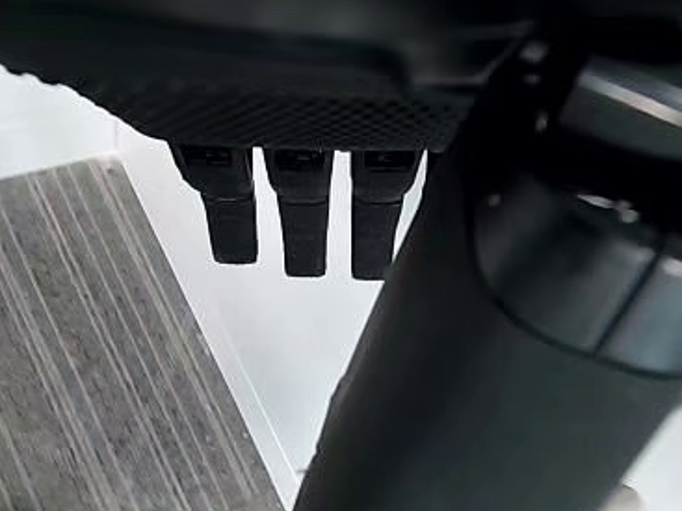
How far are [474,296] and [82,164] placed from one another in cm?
69.5

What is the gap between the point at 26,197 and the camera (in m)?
0.62

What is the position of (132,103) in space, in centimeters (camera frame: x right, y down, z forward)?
(-2.8, -2.0, 7.7)

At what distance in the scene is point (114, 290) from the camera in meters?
0.62

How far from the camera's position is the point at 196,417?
0.60 m

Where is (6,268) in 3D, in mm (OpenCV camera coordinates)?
(-351, 15, 591)

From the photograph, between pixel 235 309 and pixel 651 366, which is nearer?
pixel 651 366

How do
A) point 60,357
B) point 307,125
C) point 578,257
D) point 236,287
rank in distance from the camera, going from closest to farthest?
1. point 578,257
2. point 307,125
3. point 236,287
4. point 60,357

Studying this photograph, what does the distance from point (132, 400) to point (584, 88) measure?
61.4 cm

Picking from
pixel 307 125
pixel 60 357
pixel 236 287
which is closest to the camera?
pixel 307 125

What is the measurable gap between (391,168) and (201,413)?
549mm

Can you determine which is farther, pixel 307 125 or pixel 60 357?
pixel 60 357

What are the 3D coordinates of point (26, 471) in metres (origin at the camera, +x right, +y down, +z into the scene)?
(-0.307, 0.211, 0.530)

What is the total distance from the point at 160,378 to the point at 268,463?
5.95 inches

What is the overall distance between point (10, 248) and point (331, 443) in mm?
643

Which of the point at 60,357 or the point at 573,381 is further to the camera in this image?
the point at 60,357

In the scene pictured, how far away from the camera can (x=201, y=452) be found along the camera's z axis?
1.926 feet

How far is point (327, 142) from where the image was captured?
8.7cm

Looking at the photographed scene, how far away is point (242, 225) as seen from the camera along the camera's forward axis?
154mm

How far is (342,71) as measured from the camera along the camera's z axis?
0.06m

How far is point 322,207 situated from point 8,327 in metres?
0.54

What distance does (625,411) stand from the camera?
48mm

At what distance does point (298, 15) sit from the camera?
0.05 meters
